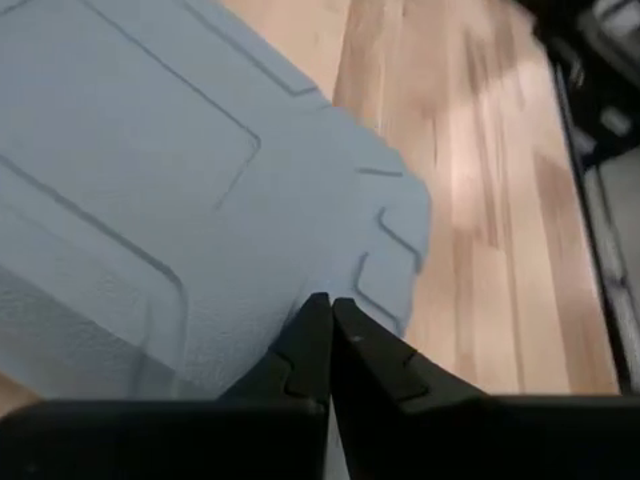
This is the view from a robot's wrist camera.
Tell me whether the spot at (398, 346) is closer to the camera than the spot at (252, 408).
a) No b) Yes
a) No
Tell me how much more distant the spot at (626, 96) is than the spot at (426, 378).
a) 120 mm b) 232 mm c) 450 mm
c) 450 mm
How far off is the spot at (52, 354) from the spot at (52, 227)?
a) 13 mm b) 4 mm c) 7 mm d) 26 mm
d) 26 mm
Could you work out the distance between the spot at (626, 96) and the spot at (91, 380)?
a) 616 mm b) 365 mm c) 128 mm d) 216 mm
a) 616 mm
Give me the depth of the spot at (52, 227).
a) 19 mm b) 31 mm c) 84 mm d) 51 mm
c) 84 mm
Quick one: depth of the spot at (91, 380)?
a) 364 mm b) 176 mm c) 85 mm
c) 85 mm
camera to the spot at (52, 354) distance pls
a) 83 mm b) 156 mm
a) 83 mm
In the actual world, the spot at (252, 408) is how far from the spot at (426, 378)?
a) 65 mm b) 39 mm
b) 39 mm
